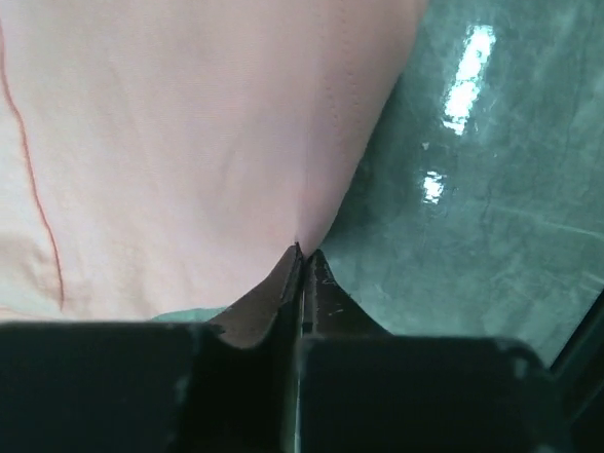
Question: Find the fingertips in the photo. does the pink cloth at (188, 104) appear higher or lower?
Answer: higher

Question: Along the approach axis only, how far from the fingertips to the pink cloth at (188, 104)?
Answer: 3.5 centimetres

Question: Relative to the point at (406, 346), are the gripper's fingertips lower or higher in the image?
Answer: higher

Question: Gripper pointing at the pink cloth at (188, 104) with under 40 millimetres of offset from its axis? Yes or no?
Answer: no

